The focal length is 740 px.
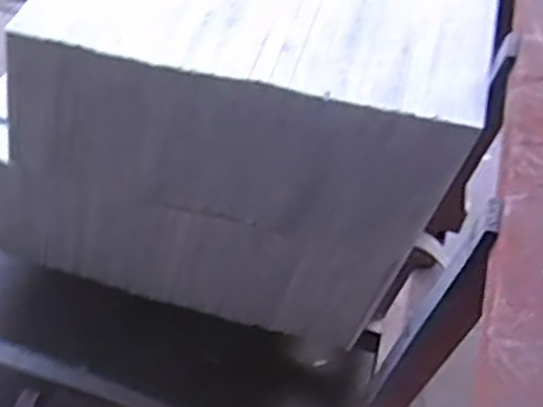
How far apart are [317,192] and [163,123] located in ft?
0.903

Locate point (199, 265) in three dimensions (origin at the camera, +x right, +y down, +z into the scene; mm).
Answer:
(-140, 120, 1425)

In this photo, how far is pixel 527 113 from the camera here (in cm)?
95.9

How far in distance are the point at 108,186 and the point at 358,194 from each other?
0.453 metres

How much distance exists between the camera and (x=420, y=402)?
66.46 inches

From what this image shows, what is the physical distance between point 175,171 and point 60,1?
33.7cm

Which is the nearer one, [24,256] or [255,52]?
[255,52]

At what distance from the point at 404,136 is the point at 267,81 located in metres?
0.213

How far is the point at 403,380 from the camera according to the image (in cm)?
108.6

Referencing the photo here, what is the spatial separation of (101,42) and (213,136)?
0.226m

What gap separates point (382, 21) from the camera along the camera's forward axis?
1.231m

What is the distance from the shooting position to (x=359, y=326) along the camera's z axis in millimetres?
1449

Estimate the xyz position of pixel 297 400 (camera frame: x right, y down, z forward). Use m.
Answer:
(0.059, 0.462, 1.733)

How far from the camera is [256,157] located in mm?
1204

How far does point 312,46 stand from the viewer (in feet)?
3.814

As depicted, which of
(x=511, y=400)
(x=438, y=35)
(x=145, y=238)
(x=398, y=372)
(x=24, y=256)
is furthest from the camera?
(x=24, y=256)

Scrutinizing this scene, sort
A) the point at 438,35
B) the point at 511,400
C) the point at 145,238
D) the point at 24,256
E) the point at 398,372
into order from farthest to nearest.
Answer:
the point at 24,256
the point at 145,238
the point at 438,35
the point at 398,372
the point at 511,400

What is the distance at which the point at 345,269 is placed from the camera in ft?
4.413

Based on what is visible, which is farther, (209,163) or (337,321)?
(337,321)

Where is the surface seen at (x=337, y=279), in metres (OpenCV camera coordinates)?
(0.117, 0.138, 1.363)

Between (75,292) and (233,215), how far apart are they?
574mm

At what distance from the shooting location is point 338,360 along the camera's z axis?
66.88 inches

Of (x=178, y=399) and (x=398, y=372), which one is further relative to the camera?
(x=178, y=399)
